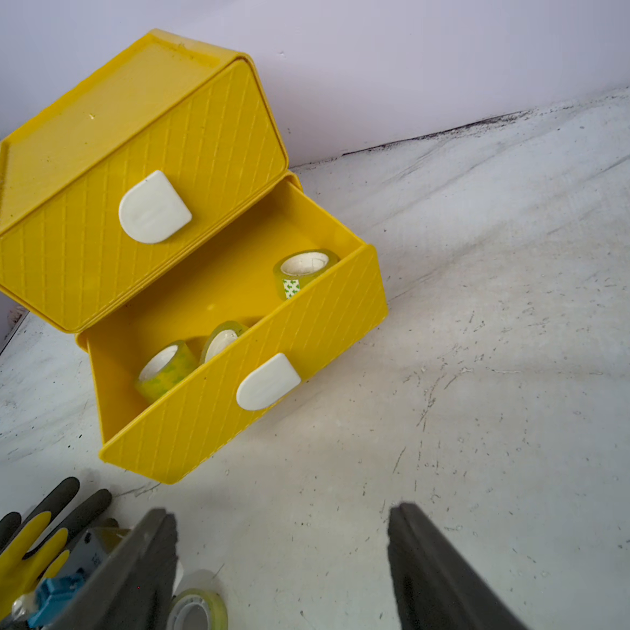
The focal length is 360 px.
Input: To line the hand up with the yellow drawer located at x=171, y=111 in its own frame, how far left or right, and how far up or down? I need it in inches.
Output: left: 2.4 inches, up: 3.6 inches
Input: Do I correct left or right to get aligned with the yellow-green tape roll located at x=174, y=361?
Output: left
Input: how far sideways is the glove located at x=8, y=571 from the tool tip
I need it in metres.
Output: left: 0.230 metres
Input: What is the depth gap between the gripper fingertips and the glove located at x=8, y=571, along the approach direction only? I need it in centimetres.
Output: 12.2 centimetres
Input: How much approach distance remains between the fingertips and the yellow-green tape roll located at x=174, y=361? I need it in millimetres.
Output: 152 millimetres
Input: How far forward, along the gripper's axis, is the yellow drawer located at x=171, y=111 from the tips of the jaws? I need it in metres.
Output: 0.165 metres
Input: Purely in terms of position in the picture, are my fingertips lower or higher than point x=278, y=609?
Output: higher
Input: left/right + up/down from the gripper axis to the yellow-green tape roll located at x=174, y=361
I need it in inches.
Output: left: 2.9 inches, down: 2.1 inches
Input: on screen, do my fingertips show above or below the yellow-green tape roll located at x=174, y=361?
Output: below
